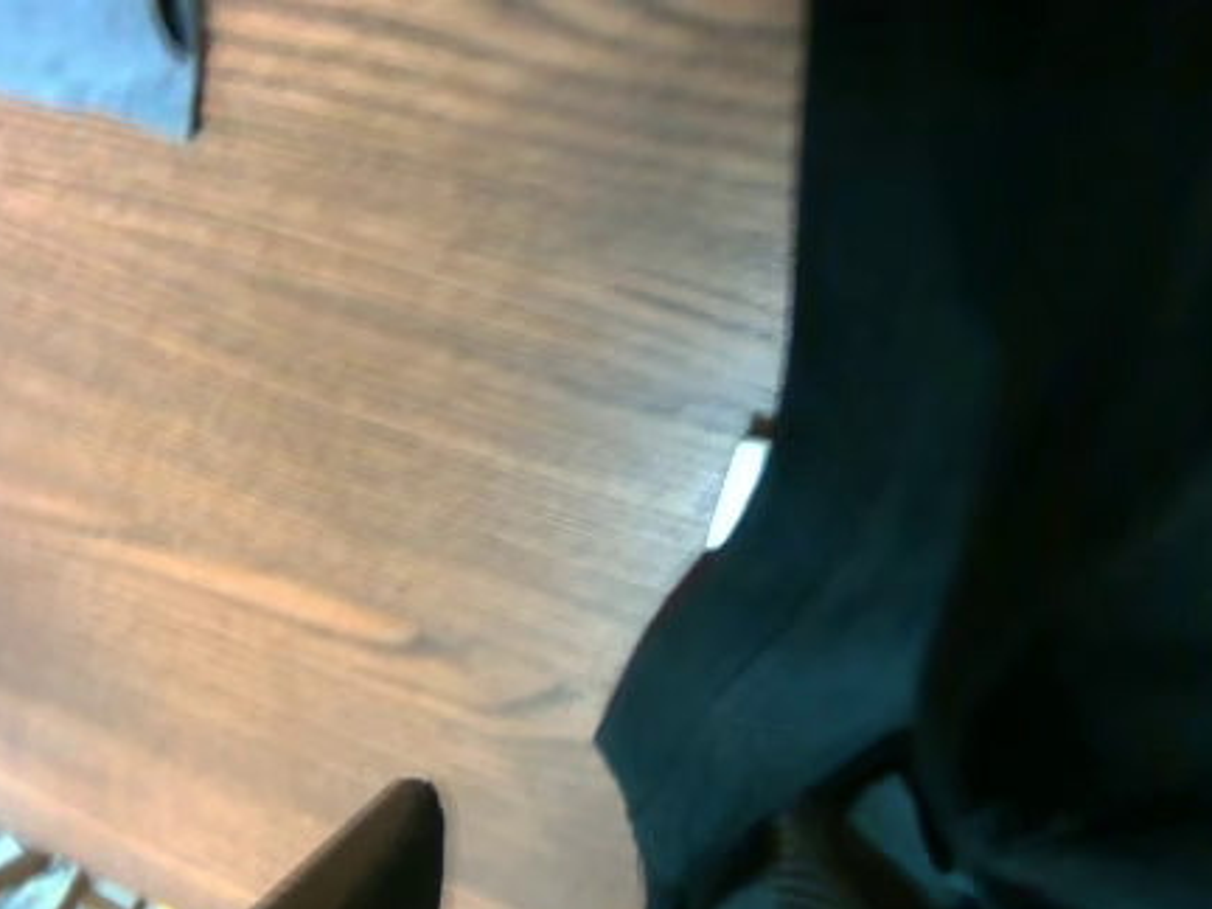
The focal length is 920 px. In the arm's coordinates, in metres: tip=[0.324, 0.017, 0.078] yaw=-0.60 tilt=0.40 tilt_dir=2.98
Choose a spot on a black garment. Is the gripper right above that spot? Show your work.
Black garment: at (1098, 598)
Going straight down, the gripper lands at: (790, 435)
Offset right in the image: about 0.055 m
Offset up in the image: about -0.016 m
Image right, in the arm's axes = (cos(yaw), sin(yaw)) = (cos(-0.60), sin(-0.60)) = (0.825, -0.565)
Image up, in the arm's axes = (-sin(yaw), cos(yaw)) = (0.565, 0.825)
Move = offset right * image right + offset up * image up = 0.055 * (0.825, -0.565) + (-0.016) * (0.565, 0.825) = (0.036, -0.044) m
Goal = tip + move = (0.324, 0.017) + (0.036, -0.044) = (0.360, -0.027) m
Distance to move = sqrt(0.036^2 + (-0.044)^2) = 0.057 m
Lined up (within 0.02 m)? 0.057 >= 0.02, so no
